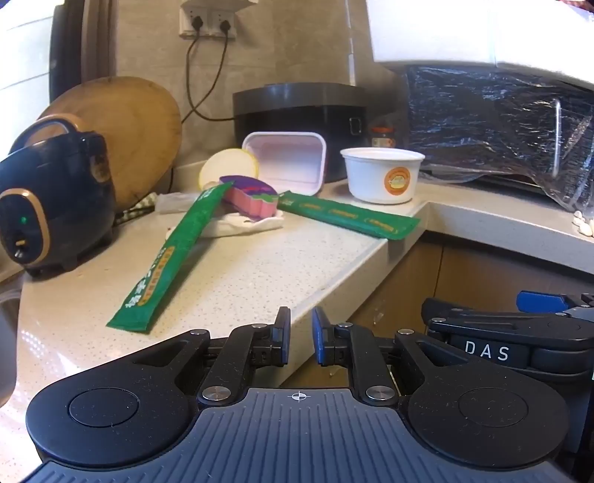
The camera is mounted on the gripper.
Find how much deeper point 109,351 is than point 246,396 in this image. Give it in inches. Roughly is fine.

~4 in

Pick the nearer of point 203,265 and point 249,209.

point 203,265

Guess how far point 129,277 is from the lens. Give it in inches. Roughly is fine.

~11 in

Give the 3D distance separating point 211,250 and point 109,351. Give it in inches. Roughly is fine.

~7 in

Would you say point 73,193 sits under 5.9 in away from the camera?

no

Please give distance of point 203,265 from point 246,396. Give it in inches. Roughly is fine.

~10 in

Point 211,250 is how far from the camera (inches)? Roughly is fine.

~13 in

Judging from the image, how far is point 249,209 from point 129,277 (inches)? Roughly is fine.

~7 in

